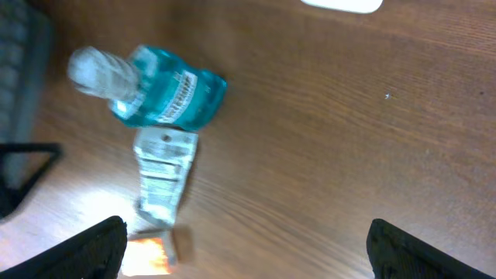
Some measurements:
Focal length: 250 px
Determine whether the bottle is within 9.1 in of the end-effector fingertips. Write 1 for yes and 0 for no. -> 1
